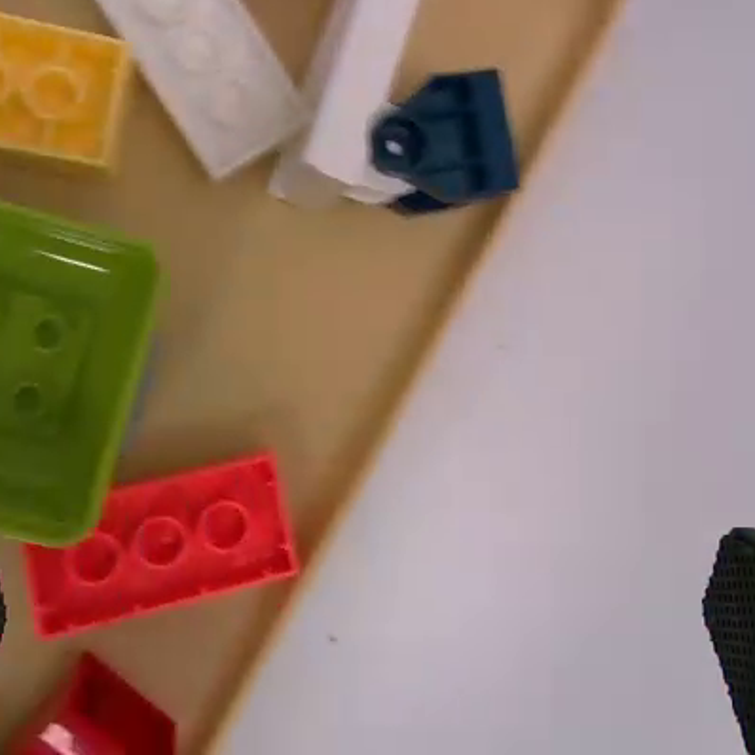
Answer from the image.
Width-wise, the red block near column 164, row 543 comes in at thirty-one millimetres.
Based on the photo, the length of the red block near column 164, row 543 is estimated at sixty-five millimetres.
Seen from the camera, of the yellow block near column 16, row 84 and the tray the further one is the tray.
The segment joining the white plate near column 164, row 0 and the red block near column 164, row 543 has a length of one hundred thirty-nine millimetres.
